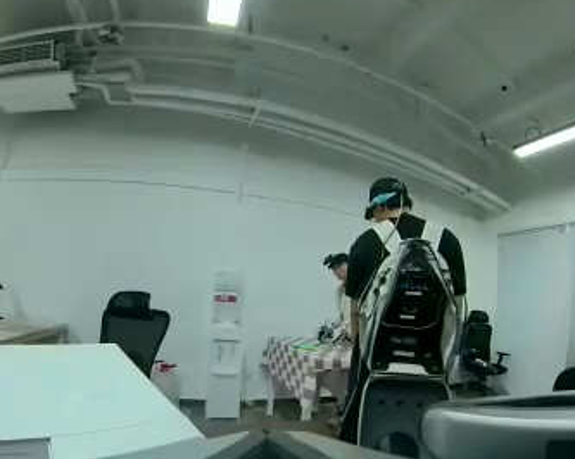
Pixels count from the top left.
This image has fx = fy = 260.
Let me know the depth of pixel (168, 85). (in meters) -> I'd say 2.086 meters.
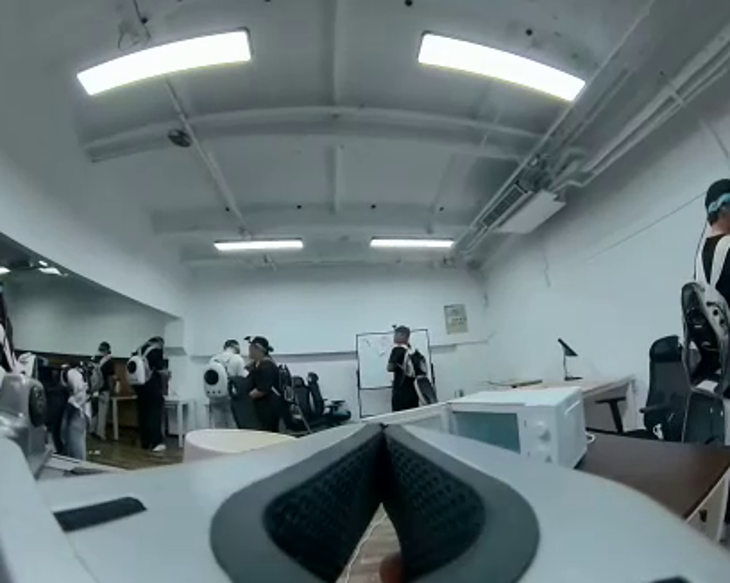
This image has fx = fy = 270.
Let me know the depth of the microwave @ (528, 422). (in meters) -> I'd say 0.669 meters.
